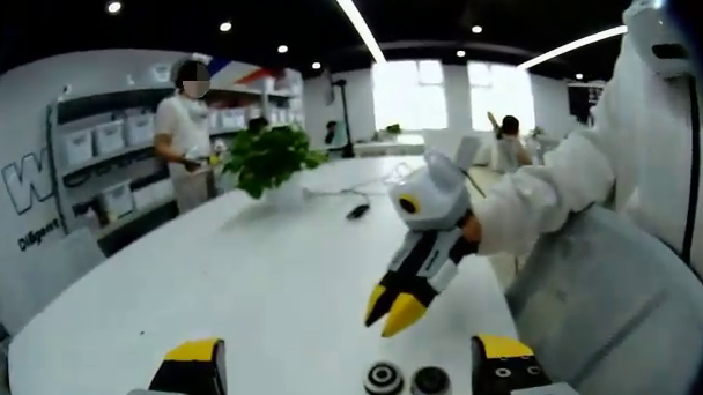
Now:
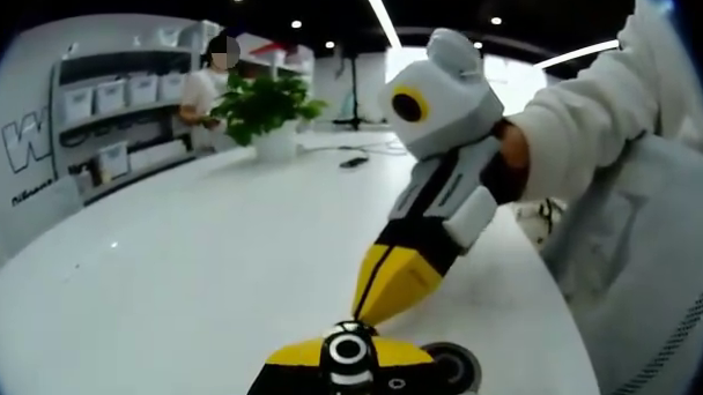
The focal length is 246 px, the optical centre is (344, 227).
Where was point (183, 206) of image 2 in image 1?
[220, 267]
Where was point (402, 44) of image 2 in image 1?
[387, 58]
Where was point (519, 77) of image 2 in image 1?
[503, 82]
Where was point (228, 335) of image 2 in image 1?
[308, 375]
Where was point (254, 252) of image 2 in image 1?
[304, 314]
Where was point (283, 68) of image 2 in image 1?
[273, 94]
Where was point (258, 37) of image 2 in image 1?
[245, 64]
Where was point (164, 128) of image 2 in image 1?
[163, 162]
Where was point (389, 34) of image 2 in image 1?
[373, 50]
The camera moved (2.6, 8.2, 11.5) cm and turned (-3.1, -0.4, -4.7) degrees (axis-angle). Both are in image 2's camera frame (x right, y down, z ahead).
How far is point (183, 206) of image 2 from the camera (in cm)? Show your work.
Match in image 1: (220, 267)
Lens distortion: too large to triangulate
Estimated depth: about 40.5 cm
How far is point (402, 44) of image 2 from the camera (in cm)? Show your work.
Match in image 1: (387, 58)
Lens distortion: too large to triangulate
Estimated depth: about 395.1 cm
